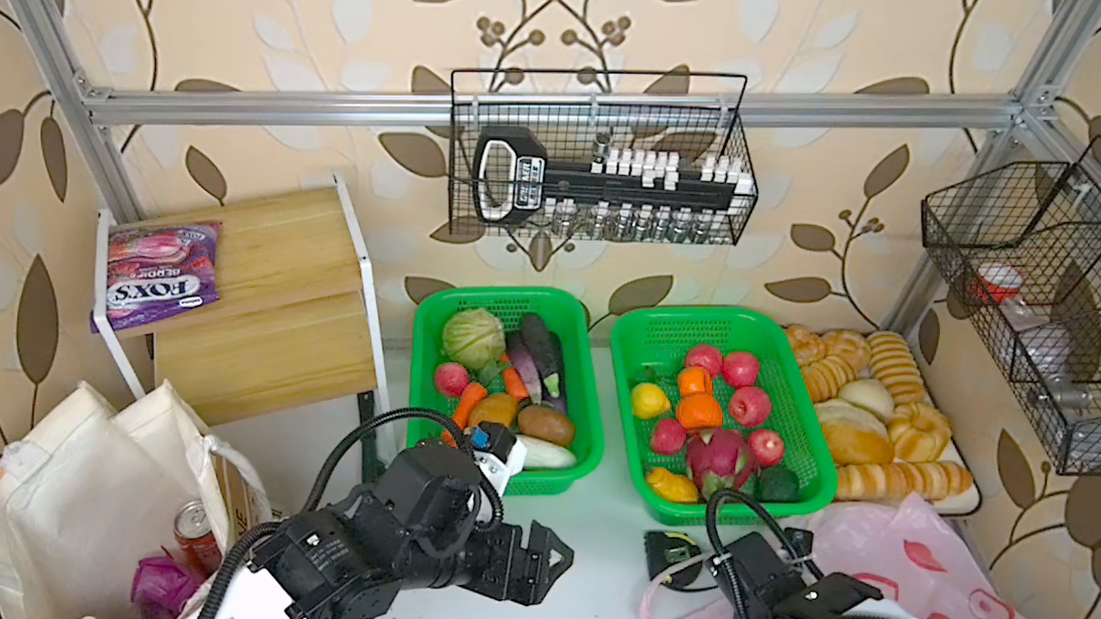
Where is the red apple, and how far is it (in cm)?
(751, 408), 106.8 cm
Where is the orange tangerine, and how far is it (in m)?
(699, 410), 1.062 m
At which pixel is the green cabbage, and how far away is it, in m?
(474, 335), 1.117 m
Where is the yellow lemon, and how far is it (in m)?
(648, 401), 1.091 m
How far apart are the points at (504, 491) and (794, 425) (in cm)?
57.4
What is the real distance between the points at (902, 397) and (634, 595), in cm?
53.4
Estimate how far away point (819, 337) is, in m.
1.177
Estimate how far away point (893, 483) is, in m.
1.017
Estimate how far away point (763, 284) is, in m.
1.170
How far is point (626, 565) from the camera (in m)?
0.961
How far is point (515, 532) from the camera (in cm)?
60.7
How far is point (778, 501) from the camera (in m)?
0.968
